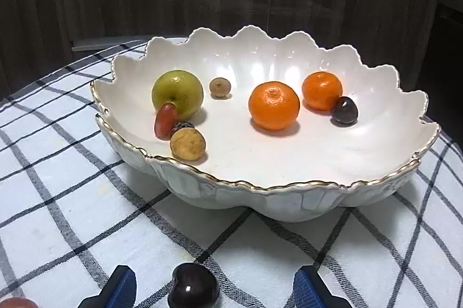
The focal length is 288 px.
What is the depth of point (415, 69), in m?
0.538
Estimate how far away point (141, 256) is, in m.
0.169
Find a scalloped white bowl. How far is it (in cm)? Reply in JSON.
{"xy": [303, 197], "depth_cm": 12.2}
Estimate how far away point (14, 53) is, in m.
0.759
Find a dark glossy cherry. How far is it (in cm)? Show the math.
Pixel: (193, 289)
Opposite edges: (172, 286), (219, 296)
Size in pixels = sqrt((219 - 172)**2 + (296 - 286)**2) = 48 px
Actual size ~ 2.3 cm
Depth = focal length * actual size / size in pixels = 288 * 2.3 / 48 = 13.8 cm
